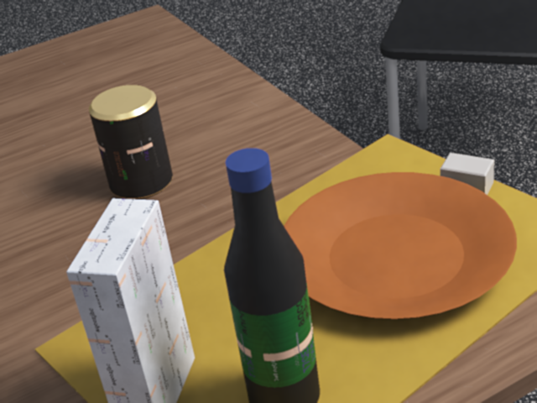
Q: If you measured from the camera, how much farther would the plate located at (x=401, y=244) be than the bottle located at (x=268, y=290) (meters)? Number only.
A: 0.238
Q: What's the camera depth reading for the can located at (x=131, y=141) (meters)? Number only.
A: 0.967
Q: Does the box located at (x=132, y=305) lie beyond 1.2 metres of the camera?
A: No.
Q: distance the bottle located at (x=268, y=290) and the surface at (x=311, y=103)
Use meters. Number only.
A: 2.343
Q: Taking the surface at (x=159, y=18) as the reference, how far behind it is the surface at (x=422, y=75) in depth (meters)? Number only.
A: 1.201
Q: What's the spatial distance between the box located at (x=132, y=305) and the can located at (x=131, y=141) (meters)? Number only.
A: 0.344
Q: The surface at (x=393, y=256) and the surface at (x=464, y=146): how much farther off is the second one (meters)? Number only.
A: 1.766
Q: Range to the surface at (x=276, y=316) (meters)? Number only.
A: 0.658
